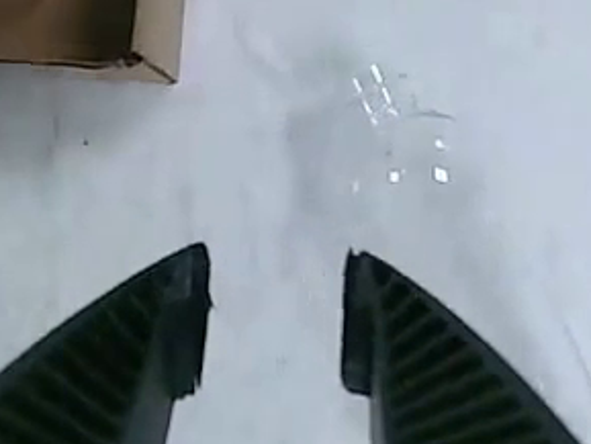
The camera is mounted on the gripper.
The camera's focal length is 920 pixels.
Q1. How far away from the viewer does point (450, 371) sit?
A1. Roughly 11.3 centimetres from the viewpoint.

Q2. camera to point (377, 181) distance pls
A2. Around 25.8 centimetres.

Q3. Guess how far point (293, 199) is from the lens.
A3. Roughly 26.0 centimetres from the viewpoint.

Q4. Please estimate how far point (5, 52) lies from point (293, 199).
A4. Roughly 9.1 centimetres in a straight line.

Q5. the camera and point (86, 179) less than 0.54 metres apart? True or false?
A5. True

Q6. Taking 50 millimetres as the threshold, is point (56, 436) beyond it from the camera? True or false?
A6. True

